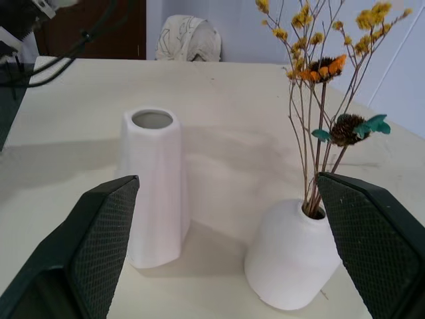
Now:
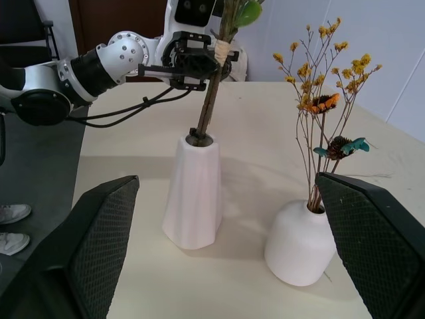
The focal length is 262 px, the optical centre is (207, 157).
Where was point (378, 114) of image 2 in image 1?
[359, 99]
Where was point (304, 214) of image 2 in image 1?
[299, 221]
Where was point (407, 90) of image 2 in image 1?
[390, 72]
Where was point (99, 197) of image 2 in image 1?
on the gripper
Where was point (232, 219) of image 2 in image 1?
[204, 222]
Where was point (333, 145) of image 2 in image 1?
[342, 126]
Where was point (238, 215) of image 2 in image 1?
[211, 217]
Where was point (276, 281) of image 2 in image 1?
[260, 303]
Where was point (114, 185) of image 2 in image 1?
on the gripper
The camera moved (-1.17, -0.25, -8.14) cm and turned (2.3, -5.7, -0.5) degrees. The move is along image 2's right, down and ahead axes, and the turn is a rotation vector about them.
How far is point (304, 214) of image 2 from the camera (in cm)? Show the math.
Match in image 1: (299, 221)
Lens distortion: small
Corrected for the turn = (299, 221) rotated by (-2.3, 5.7, 0.5) degrees = (330, 236)
Disparity in x = 330 - 304 = 26 px
Pixels from centre = 330 - 207 = 123 px
Depth = (focal length × move right - pixels from centre × move ahead) / disparity = (262 × (-1.17) - 123 × (-8.14)) / 26 = (-306.54 - (-1001.22)) / 26 = 694.68 / 26 = 26.7 cm
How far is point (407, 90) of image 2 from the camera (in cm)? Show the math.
Match in image 1: (390, 72)
Lens distortion: too large to triangulate
Depth by eye ≈ 67.5 cm
